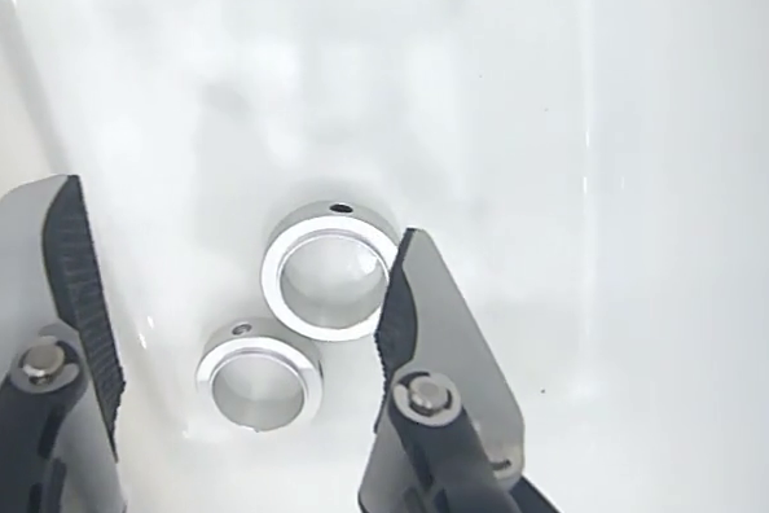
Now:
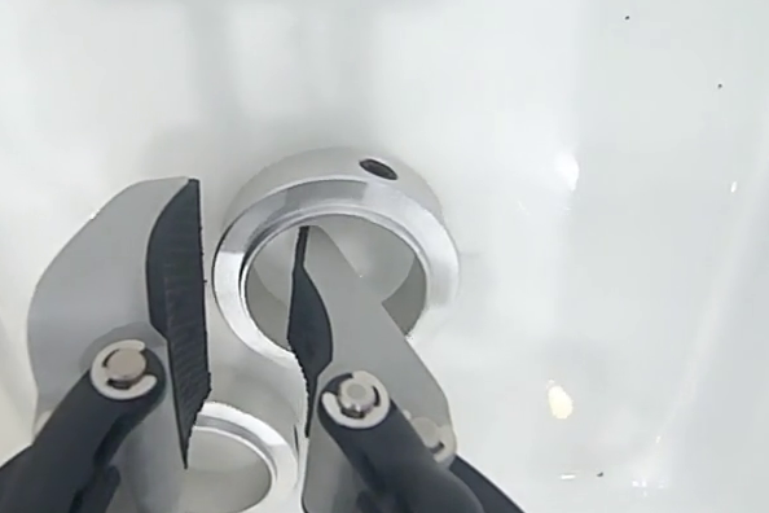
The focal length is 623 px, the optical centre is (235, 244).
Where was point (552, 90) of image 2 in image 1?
[447, 120]
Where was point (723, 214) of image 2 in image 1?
[575, 188]
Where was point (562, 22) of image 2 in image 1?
[445, 82]
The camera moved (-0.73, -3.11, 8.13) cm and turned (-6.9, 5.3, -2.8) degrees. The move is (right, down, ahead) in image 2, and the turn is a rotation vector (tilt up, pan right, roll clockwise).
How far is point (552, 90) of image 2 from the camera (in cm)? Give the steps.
Match in image 1: (447, 120)
Lens distortion: small
With the camera's turn undone = (447, 120) rotated by (6.9, -5.3, 2.8) degrees = (397, 54)
Parallax in x = 397 - 552 = -155 px
Pixels from centre = 397 - 235 = 162 px
Depth = (focal length · move right - pixels from centre · move ahead) / parallax = (623 · (-0.73) - 162 · 8.13) / (-155) = (-454.79 - 1317.06) / (-155) = -1771.85 / (-155) = 11.4 cm
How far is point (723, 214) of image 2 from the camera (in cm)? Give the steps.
Match in image 1: (575, 188)
Lens distortion: too large to triangulate
Depth by eye ≈ 12.3 cm
